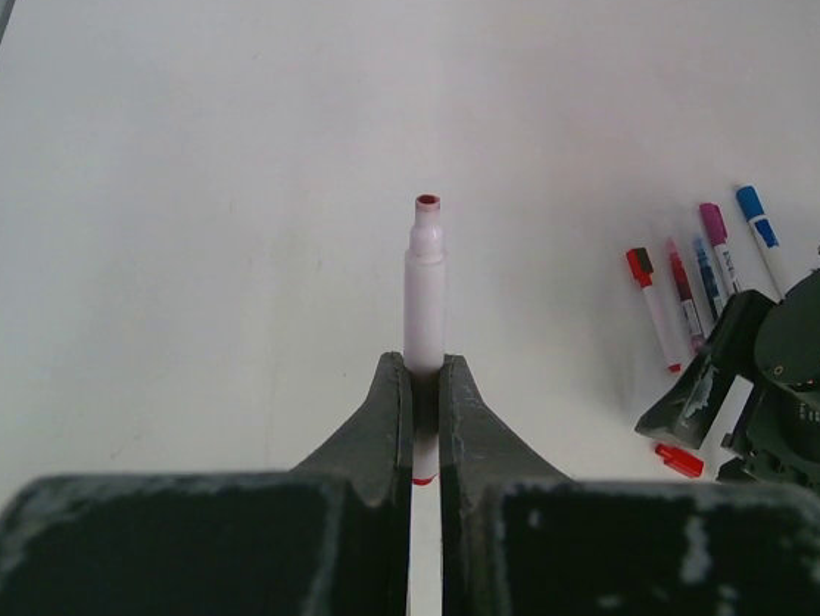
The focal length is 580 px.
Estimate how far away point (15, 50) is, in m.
0.430
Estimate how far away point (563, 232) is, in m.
0.474
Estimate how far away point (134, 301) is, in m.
0.382
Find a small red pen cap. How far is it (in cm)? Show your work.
Location: (639, 263)
Endpoints: (635, 249), (647, 286)
Span in pixels = √((647 − 635)² + (286 − 249)²) = 39 px
Actual span ≈ 3.1 cm
Depth = focal length × actual span / span in pixels = 580 × 3.1 / 39 = 46.1 cm
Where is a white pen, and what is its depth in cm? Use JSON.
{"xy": [423, 314], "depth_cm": 11.9}
